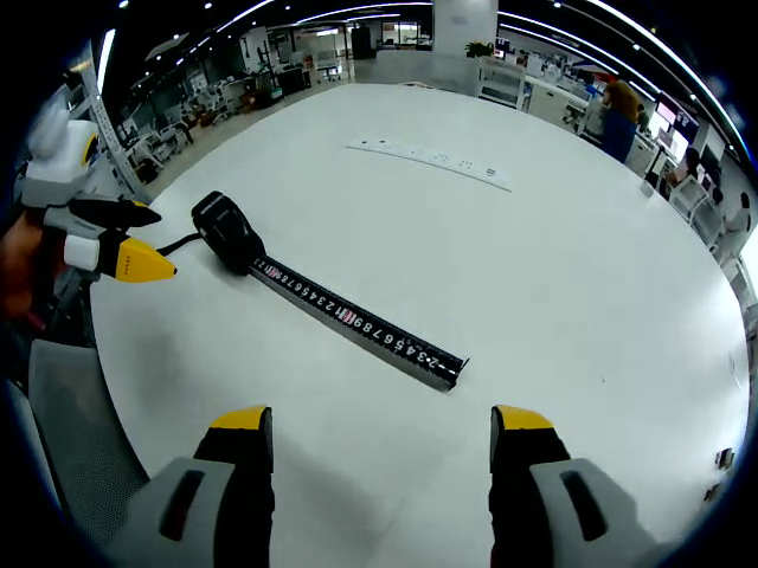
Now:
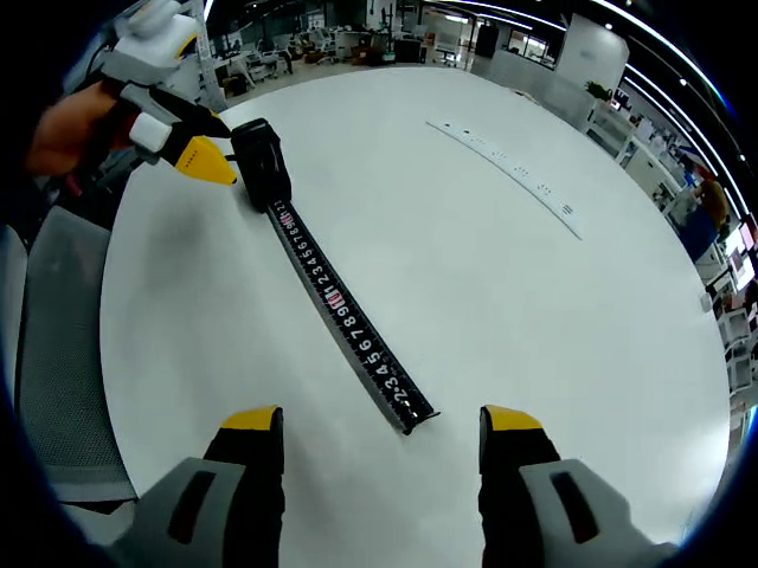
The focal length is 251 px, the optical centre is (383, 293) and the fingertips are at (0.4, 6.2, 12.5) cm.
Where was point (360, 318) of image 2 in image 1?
[375, 321]
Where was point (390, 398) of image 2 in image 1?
[427, 367]
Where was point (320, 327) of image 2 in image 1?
[344, 342]
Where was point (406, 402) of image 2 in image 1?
[440, 366]
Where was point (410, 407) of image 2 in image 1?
[445, 368]
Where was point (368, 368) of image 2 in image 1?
[400, 354]
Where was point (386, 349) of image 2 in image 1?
[406, 334]
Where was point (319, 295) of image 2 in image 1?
[333, 318]
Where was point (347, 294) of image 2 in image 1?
[355, 307]
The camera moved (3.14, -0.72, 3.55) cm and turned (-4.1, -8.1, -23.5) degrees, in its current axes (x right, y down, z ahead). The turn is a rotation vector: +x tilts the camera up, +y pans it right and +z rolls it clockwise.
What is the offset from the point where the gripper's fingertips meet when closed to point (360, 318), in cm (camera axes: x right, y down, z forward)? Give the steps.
In image 1: (375, 321)
Lens distortion: small
Corrected for the turn = (375, 321) rotated by (4.1, 8.1, 23.5) degrees = (403, 305)
Parallax in x = 403 - 360 = 43 px
Pixels from centre = 403 - 383 = 20 px
Depth = (focal length × move right - pixels from centre × move ahead) / parallax = (251 × 3.14 - 20 × 3.55) / 43 = (788.14 - 71) / 43 = 717.14 / 43 = 16.7 cm
Right of the camera = (x - centre x) × depth / focal length = (360 - 383) × 16.7 / 251 = -1.5 cm
Down from the camera = (y - centre y) × depth / focal length = (318 - 293) × 16.7 / 251 = 1.7 cm
From the fingertips = (right, down, depth) - fingertips = (-1.5, 1.7, 16.7) - (0.4, 6.2, 12.5) = (-1.9, -4.5, 4.2) cm
Between the fingers? no
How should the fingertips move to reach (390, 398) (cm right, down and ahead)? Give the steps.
In image 1: (427, 367)
Lens distortion: small
Corrected for the turn = (427, 367) rotated by (4.1, 8.1, 23.5) degrees = (432, 369)
Parallax in x = 432 - 390 = 42 px
Pixels from centre = 432 - 383 = 49 px
Depth = (focal length × move right - pixels from centre × move ahead) / parallax = (251 × 3.14 - 49 × 3.55) / 42 = (788.14 - 173.95) / 42 = 614.19 / 42 = 14.6 cm
Right of the camera ≈ 0.4 cm
Down from the camera ≈ 6.5 cm
From the fingertips = (right, down, depth) - fingertips = (0.4, 6.5, 14.6) - (0.4, 6.2, 12.5) = (0.0, 0.3, 2.1) cm
Between the fingers? no
